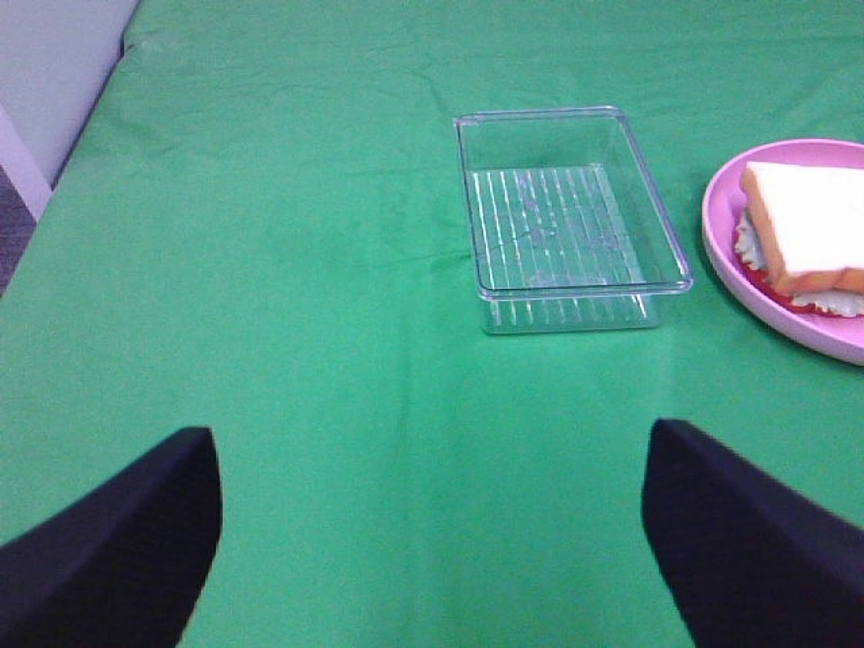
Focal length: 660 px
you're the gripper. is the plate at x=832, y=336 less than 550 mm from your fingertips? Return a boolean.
True
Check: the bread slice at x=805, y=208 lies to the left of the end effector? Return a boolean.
False
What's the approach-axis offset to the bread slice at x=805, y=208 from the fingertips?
335 mm.
